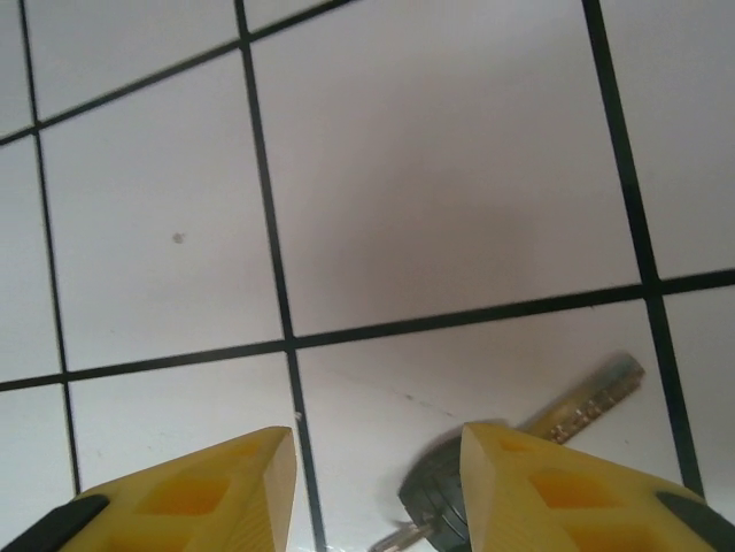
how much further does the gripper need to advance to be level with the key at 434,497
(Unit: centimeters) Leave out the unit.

1.6

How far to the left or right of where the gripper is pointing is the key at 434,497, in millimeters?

16 right

